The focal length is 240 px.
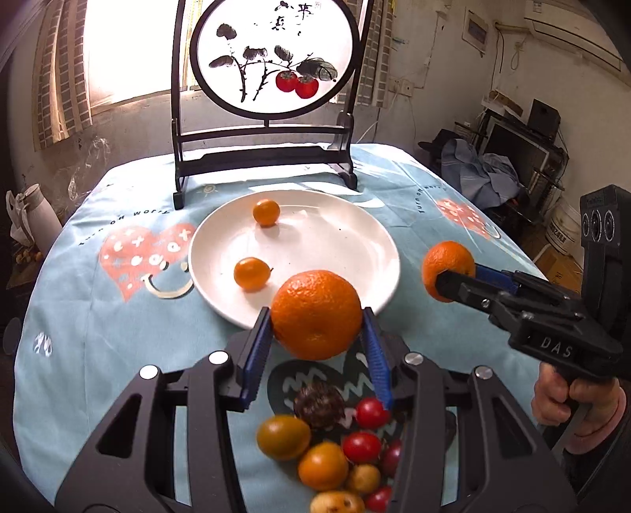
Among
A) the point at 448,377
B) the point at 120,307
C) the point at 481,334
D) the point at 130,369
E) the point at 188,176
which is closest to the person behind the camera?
the point at 448,377

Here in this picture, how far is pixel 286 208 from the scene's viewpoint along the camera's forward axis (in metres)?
0.370

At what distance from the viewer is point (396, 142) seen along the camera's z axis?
1199 millimetres

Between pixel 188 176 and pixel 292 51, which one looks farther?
pixel 188 176

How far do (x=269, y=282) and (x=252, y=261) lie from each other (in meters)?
0.038

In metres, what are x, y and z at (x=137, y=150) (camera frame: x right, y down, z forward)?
(-0.779, -0.434, 0.781)

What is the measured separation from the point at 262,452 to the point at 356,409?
0.086 metres

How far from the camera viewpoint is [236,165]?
1.421ft

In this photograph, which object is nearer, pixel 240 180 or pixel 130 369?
pixel 130 369

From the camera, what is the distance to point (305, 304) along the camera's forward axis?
0.102 meters

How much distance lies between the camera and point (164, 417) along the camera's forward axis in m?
0.052

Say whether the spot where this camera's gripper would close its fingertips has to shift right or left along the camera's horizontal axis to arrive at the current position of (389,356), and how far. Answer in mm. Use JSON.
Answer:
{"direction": "right", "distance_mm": 27}

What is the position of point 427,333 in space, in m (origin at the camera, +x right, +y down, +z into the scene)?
(0.128, 0.095, 0.246)

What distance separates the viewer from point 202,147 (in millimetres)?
930

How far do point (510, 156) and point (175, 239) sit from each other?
1656 millimetres

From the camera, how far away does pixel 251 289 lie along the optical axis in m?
0.251

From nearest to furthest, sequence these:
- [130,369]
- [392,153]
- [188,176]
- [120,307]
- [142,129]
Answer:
1. [130,369]
2. [120,307]
3. [188,176]
4. [392,153]
5. [142,129]

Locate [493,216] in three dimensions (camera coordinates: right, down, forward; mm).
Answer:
(794, -151, 861)

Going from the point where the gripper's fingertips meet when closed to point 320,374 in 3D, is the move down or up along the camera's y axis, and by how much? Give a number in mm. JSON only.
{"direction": "down", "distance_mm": 80}

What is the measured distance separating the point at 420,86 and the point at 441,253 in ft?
4.464

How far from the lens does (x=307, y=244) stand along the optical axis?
1.079 feet

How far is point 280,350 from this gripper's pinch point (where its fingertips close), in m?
0.109

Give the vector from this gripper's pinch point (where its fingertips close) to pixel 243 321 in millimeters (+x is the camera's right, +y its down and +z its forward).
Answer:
(-63, 27, 70)

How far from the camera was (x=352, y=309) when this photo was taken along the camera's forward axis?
10.8 centimetres

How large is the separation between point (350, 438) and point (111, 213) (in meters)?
0.479

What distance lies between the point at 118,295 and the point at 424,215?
50.0cm

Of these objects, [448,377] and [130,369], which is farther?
[130,369]
